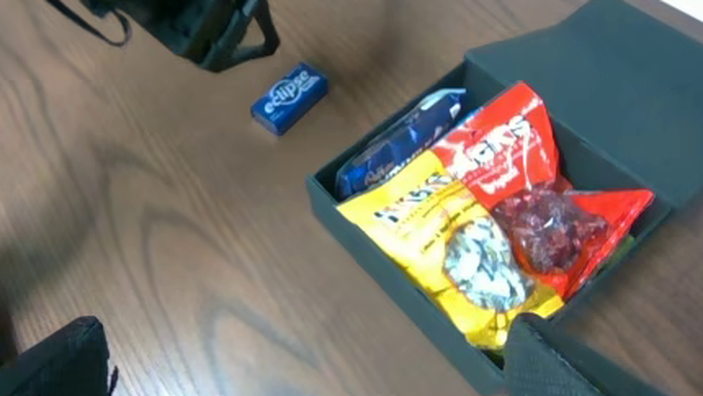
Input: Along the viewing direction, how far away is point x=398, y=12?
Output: 60.9 cm
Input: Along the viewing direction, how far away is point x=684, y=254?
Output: 46.7 cm
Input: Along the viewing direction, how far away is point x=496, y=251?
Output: 41.1 cm
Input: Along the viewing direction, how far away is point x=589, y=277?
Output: 42.1 cm
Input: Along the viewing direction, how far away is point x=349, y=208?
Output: 40.2 cm
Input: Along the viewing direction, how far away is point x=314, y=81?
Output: 53.6 cm
